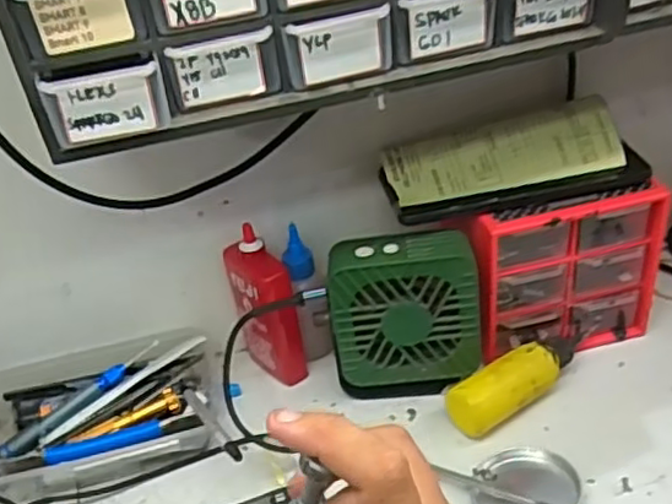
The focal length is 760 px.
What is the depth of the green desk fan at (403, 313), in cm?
52.7
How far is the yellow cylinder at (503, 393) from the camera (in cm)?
52.5
